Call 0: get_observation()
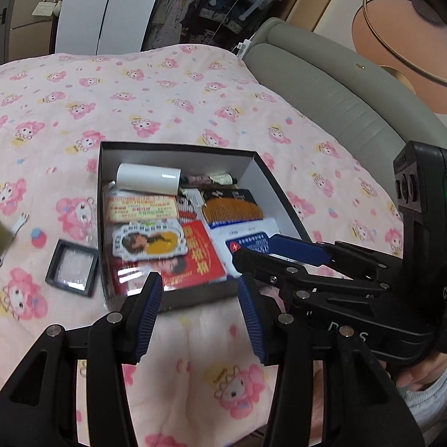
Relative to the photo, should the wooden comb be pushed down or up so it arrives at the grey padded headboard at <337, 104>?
up

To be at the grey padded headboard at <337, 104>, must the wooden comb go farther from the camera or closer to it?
farther

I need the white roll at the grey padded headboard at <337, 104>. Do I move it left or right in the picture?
right

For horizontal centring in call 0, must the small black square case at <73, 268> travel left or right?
right

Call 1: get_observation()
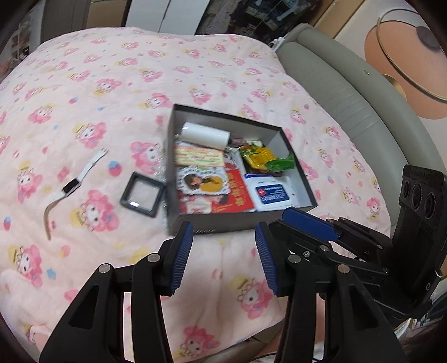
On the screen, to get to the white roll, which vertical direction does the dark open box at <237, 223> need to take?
up

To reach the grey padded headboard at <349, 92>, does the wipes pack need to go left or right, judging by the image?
right

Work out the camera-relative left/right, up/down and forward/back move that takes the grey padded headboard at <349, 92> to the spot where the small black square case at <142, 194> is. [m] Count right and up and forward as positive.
(-0.869, -0.529, -0.367)

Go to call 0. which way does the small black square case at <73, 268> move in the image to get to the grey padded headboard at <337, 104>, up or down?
up

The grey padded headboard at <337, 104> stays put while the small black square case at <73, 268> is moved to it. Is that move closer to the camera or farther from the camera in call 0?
farther

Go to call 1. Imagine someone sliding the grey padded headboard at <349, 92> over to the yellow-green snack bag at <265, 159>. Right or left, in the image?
left

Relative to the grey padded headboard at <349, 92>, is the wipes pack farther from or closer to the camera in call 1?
closer

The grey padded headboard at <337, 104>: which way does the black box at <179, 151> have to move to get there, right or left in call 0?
right

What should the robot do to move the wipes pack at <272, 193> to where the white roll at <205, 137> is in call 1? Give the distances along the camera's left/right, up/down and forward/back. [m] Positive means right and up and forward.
(-0.141, 0.118, 0.004)

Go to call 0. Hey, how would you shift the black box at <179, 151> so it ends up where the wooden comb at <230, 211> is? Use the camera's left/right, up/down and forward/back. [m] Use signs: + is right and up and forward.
(0.088, -0.103, 0.013)

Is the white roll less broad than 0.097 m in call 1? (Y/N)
Y.

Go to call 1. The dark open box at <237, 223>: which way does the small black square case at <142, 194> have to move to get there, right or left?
right

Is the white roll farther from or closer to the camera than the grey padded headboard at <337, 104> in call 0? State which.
closer

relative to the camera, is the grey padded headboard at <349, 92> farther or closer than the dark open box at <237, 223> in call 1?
farther

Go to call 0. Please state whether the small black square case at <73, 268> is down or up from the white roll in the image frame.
down

